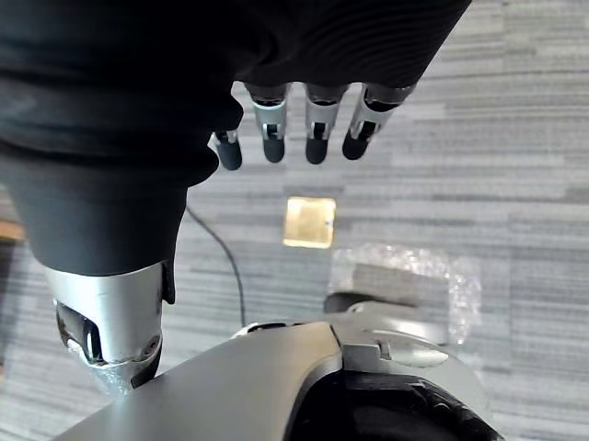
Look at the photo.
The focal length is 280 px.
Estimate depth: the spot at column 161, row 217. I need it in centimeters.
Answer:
5.7 centimeters
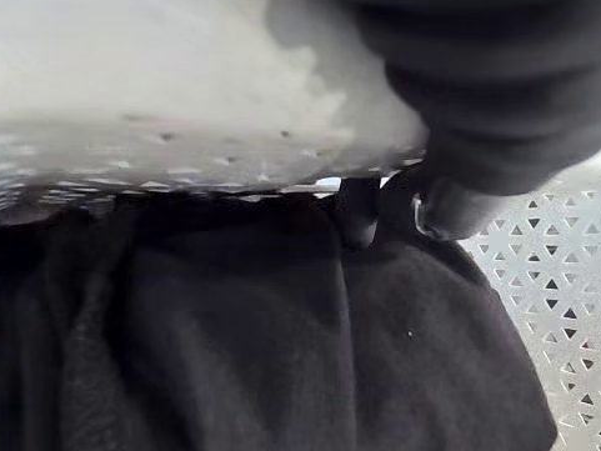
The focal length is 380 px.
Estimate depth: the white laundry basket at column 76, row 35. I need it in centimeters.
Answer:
5.0 centimeters
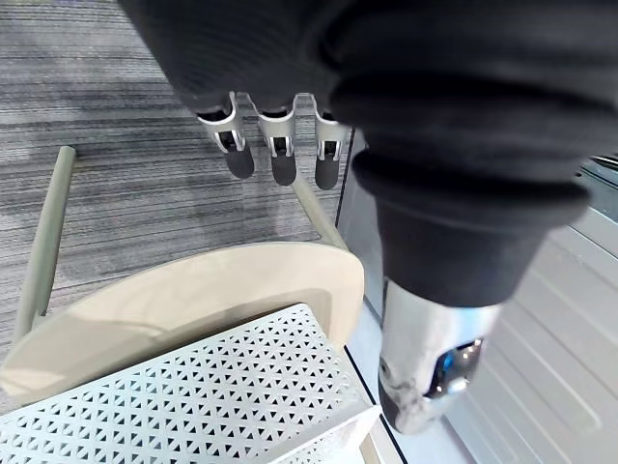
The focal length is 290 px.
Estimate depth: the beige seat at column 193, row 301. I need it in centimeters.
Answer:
26.5 centimeters
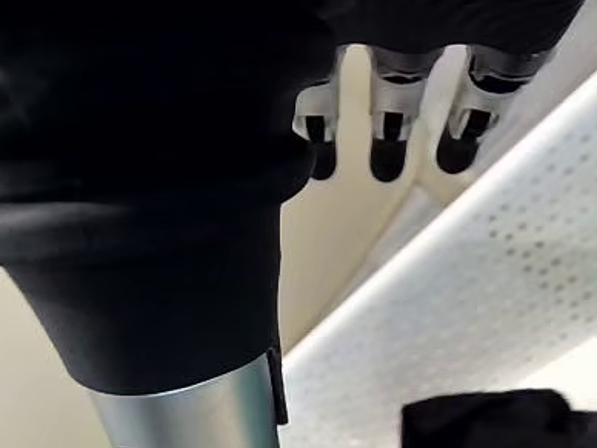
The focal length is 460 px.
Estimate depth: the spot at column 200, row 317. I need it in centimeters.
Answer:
6.1 centimeters
